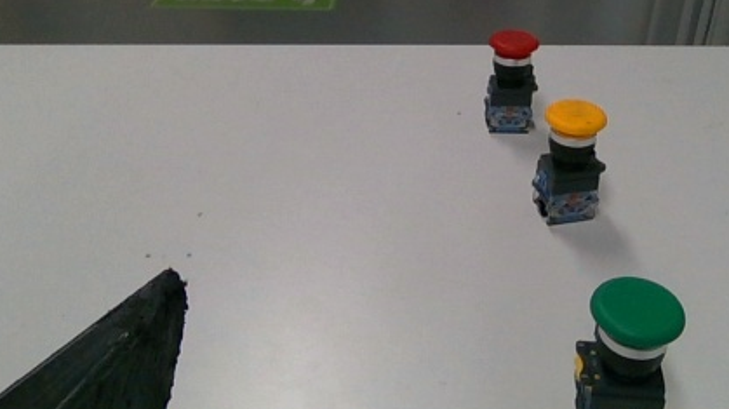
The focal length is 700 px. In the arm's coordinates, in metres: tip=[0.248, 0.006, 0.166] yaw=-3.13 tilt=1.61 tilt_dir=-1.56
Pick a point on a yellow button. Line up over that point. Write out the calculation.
Yellow button: pixel (571, 160)
Going straight down, the gripper lands: below the picture
Error right in the picture ≈ 0.085 m
Error up in the picture ≈ 0.286 m
Picture right, in the arm's axes = (cos(yaw), sin(yaw)) = (cos(-3.13), sin(-3.13)) = (-1.000, -0.012)
Picture up, in the arm's axes = (-sin(yaw), cos(yaw)) = (0.012, -1.000)
Move = error right × picture right + error up × picture up = 0.085 × (-1.000, -0.012) + 0.286 × (0.012, -1.000) = (-0.082, -0.287) m
Target = tip + move = (0.248, 0.006) + (-0.082, -0.287) = (0.166, -0.281) m
Distance to move = √((-0.082)² + (-0.287)²) = 0.298 m
Lined up before moving (within 0.02 m)? 0.298 ≥ 0.02, so no
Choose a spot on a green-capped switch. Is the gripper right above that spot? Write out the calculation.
Green-capped switch: pixel (627, 361)
Going straight down, the gripper lands: below the picture
Error right in the picture ≈ 0.072 m
Error up in the picture ≈ 0.119 m
Picture right, in the arm's axes = (cos(yaw), sin(yaw)) = (cos(-3.13), sin(-3.13)) = (-1.000, -0.012)
Picture up, in the arm's axes = (-sin(yaw), cos(yaw)) = (0.012, -1.000)
Move = error right × picture right + error up × picture up = 0.072 × (-1.000, -0.012) + 0.119 × (0.012, -1.000) = (-0.071, -0.120) m
Target = tip + move = (0.248, 0.006) + (-0.071, -0.120) = (0.177, -0.114) m
Distance to move = √((-0.071)² + (-0.120)²) = 0.139 m
Lined up (within 0.02 m)? 0.139 ≥ 0.02, so no
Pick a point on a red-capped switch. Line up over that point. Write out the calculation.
Red-capped switch: pixel (512, 79)
Going straight down, the gripper lands: below the picture
Error right in the picture ≈ 0.064 m
Error up in the picture ≈ 0.406 m
Picture right, in the arm's axes = (cos(yaw), sin(yaw)) = (cos(-3.13), sin(-3.13)) = (-1.000, -0.012)
Picture up, in the arm's axes = (-sin(yaw), cos(yaw)) = (0.012, -1.000)
Move = error right × picture right + error up × picture up = 0.064 × (-1.000, -0.012) + 0.406 × (0.012, -1.000) = (-0.059, -0.407) m
Target = tip + move = (0.248, 0.006) + (-0.059, -0.407) = (0.189, -0.401) m
Distance to move = √((-0.059)² + (-0.407)²) = 0.411 m
Lined up before moving (within 0.02 m)? 0.411 ≥ 0.02, so no
